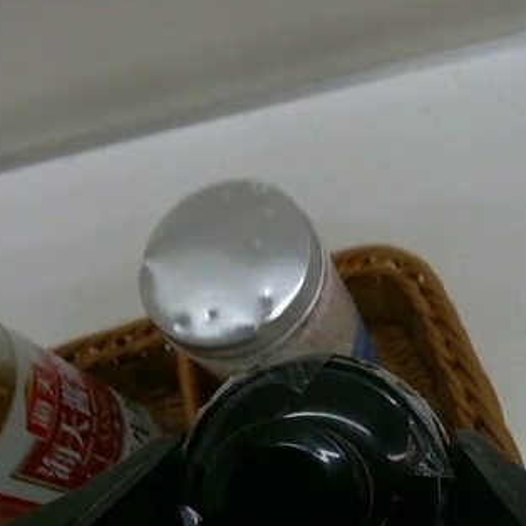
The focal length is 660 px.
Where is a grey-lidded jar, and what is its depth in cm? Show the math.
Pixel: (242, 288)
Opposite edges: (170, 338), (327, 254)
Size in pixels = sqrt((327 - 170)**2 + (338 - 254)**2) = 178 px
True size ~ 5.4 cm
Depth = focal length * true size / size in pixels = 660 * 5.4 / 178 = 20.0 cm
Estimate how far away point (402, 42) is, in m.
0.443
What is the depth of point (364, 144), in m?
0.410
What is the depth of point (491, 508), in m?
0.106
